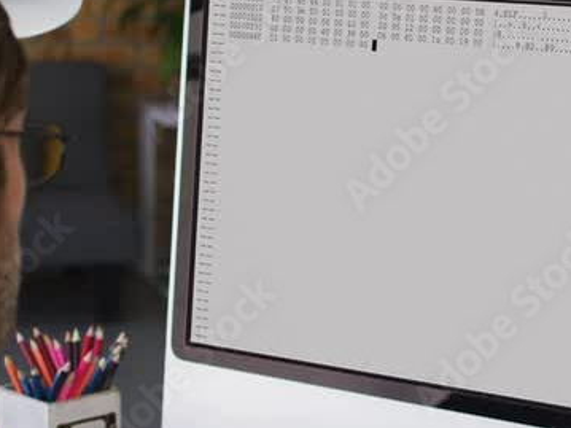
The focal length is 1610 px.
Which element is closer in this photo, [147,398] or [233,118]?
[233,118]

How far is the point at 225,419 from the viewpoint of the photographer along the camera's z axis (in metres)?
1.43

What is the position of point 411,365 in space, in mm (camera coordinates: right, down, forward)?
(104, 125, 1323)

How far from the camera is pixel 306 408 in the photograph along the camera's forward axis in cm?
138

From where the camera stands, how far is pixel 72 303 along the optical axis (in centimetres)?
561

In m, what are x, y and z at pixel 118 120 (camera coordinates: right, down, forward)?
(-0.65, -0.36, 6.26)

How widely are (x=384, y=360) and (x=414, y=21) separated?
28cm

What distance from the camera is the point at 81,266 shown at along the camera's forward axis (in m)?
5.55

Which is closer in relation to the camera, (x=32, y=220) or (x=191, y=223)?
(x=191, y=223)

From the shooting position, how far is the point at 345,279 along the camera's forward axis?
1343mm

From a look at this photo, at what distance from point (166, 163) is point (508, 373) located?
465cm

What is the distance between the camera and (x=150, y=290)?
19.4ft

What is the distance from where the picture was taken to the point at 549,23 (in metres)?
1.25

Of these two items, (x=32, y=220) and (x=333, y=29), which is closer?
(x=333, y=29)

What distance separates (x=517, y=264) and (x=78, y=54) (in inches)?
199

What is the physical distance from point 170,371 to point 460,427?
29cm

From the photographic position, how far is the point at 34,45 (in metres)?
6.06

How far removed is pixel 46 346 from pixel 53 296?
4184 millimetres

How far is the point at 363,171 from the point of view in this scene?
133 centimetres

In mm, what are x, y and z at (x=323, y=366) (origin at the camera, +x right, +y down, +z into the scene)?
(33, 130, 1364)

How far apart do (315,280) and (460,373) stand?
15cm
